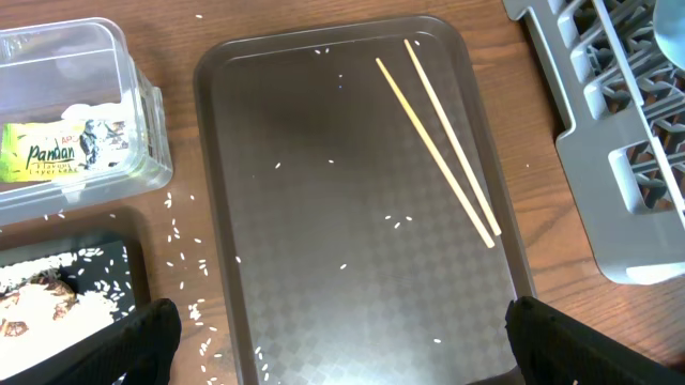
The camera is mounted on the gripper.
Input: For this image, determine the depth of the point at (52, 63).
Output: Estimated at 11.8 in.
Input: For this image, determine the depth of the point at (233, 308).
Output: Estimated at 13.2 in.
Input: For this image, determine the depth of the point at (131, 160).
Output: Estimated at 10.5 in.
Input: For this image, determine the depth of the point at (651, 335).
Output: Estimated at 14.6 in.
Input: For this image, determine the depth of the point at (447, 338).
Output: Estimated at 13.7 in.
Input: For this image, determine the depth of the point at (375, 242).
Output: Estimated at 14.1 in.
